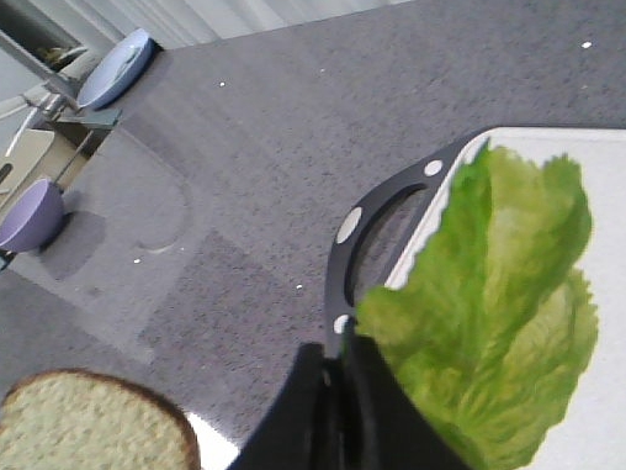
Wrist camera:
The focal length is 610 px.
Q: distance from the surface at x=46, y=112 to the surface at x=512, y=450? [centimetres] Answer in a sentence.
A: Taking depth into account, the surface at x=46, y=112 and the surface at x=512, y=450 are 138.0 centimetres apart.
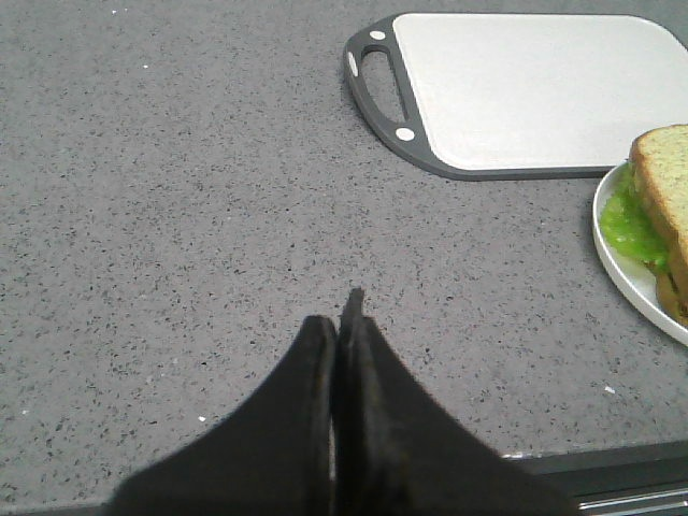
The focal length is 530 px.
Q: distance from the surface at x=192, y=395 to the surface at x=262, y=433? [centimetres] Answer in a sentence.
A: Taking depth into account, the surface at x=192, y=395 and the surface at x=262, y=433 are 23.7 centimetres apart.
